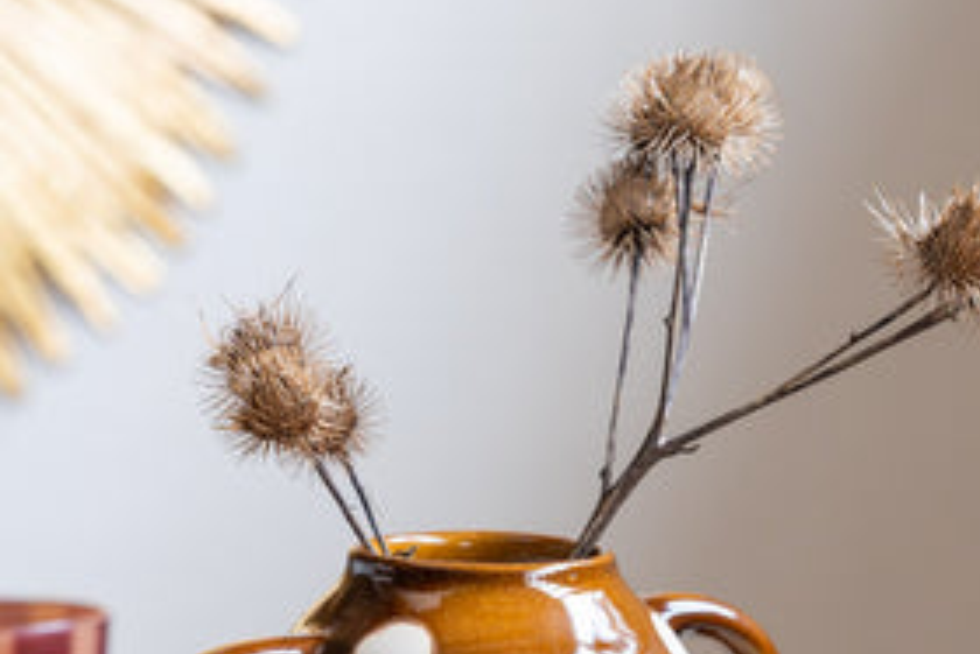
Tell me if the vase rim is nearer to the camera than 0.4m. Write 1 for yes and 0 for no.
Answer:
0
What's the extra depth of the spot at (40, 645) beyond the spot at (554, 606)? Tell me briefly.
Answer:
0.260m farther.
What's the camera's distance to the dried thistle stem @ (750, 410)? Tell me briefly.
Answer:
Looks like 0.859m.
